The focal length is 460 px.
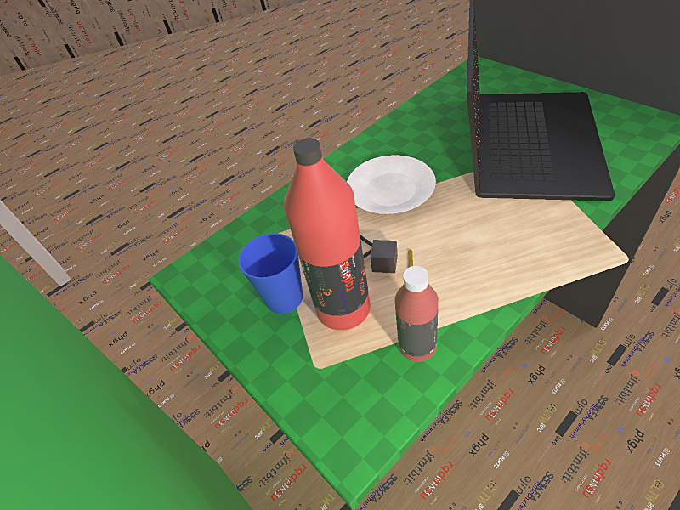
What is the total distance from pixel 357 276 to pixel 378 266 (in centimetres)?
13.2

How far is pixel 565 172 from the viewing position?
2.824 feet

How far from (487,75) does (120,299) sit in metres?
1.554

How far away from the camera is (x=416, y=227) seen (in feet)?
2.745

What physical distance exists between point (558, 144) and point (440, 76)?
190.0 cm

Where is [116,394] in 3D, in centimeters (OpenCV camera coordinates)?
(-32.6, 20.4, 67.7)

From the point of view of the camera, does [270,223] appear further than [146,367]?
No

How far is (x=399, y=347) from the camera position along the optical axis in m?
0.668

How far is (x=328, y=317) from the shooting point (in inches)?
27.38

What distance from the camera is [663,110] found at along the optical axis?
958 mm

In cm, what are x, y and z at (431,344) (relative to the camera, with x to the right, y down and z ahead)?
(12.6, 12.3, 63.9)

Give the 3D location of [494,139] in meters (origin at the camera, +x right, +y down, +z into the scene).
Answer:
(0.316, -0.236, 0.950)

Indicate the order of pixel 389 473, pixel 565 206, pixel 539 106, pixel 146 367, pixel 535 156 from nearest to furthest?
pixel 565 206
pixel 535 156
pixel 539 106
pixel 389 473
pixel 146 367

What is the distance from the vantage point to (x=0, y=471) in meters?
0.227

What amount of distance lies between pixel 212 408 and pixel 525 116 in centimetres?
123.2

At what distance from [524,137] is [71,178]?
2.354 metres

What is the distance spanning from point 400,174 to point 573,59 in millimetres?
492

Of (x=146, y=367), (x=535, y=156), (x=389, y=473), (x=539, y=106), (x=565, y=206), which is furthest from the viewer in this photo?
(x=146, y=367)

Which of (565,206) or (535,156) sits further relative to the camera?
(535,156)

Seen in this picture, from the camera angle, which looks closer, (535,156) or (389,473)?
(535,156)

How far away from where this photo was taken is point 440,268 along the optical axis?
76.8 centimetres

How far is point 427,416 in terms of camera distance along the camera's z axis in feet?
2.005

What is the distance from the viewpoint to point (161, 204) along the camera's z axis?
2211 mm
